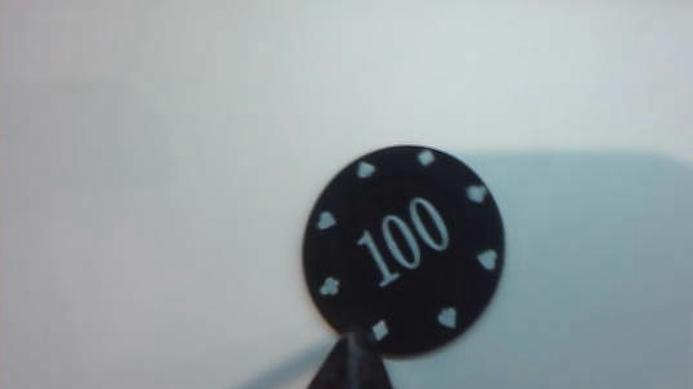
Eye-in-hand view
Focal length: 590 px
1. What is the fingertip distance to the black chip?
22 millimetres
